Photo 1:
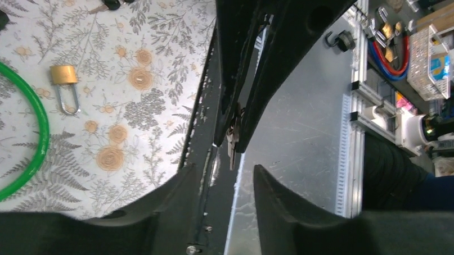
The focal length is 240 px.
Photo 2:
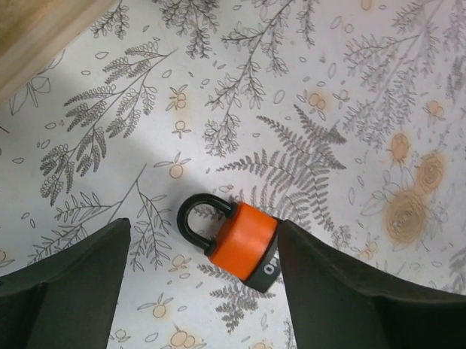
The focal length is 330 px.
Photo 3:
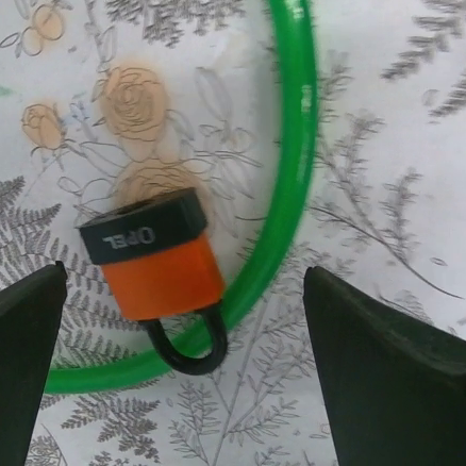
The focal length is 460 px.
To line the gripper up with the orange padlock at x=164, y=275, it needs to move 8 mm left.
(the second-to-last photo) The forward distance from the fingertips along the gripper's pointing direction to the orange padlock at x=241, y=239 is 17 mm.
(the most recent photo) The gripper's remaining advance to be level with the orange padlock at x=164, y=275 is 7 mm.
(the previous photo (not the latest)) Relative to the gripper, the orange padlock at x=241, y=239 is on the right.
